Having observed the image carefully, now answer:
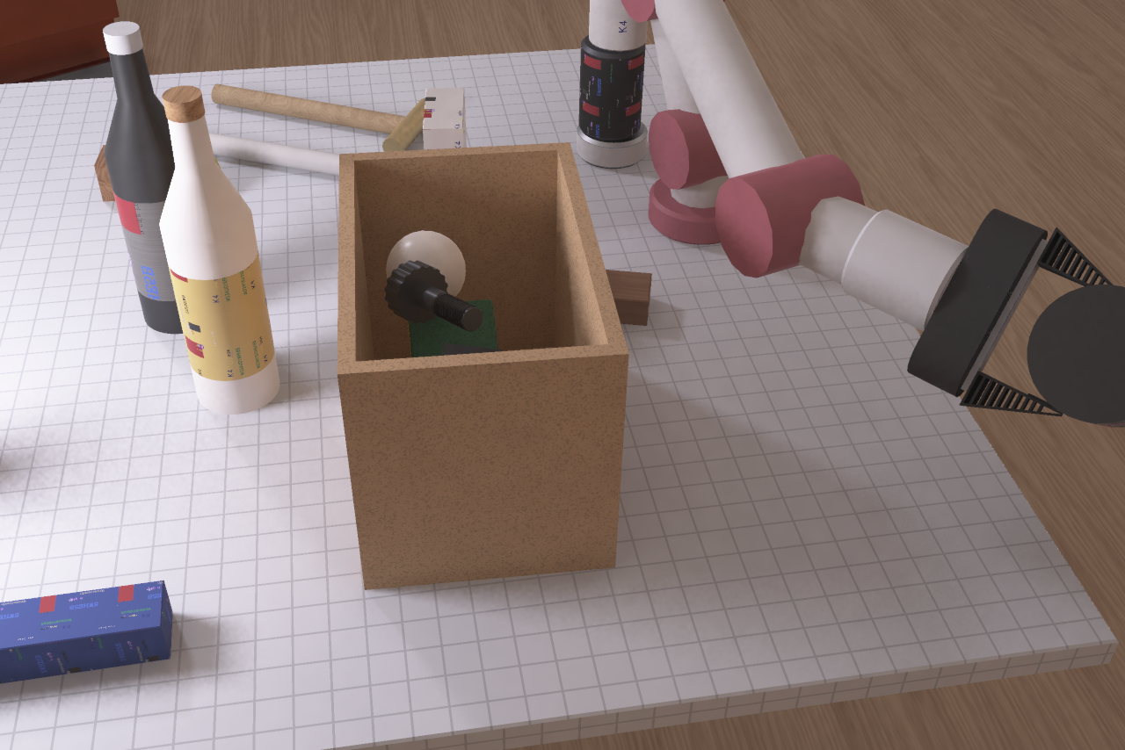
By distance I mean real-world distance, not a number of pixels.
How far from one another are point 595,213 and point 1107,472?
3.593 feet

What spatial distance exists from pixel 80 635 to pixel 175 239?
1.071 feet

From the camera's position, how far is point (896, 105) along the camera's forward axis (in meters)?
3.000

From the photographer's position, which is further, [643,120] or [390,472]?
[643,120]

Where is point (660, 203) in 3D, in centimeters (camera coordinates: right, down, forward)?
(10.7, -18.8, 137.1)

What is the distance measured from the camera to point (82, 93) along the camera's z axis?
1.623 metres

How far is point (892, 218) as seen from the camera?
3.232ft

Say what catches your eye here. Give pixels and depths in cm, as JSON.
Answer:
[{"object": "bottle", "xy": [141, 173], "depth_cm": 111.9}, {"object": "hammer", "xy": [329, 113], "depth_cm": 155.1}]

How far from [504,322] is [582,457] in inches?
11.91

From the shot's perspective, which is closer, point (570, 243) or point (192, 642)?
point (192, 642)

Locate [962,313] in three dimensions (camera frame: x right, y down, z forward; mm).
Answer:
(305, -46, 952)

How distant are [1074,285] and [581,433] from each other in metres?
1.824

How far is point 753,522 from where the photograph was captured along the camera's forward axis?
104.9cm

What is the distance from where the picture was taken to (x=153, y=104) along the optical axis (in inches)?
43.70

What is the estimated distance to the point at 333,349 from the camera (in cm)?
121.9

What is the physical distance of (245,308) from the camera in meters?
1.081

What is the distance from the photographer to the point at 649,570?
39.59 inches

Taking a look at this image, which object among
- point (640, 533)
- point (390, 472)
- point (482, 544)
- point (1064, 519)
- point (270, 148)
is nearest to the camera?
point (390, 472)
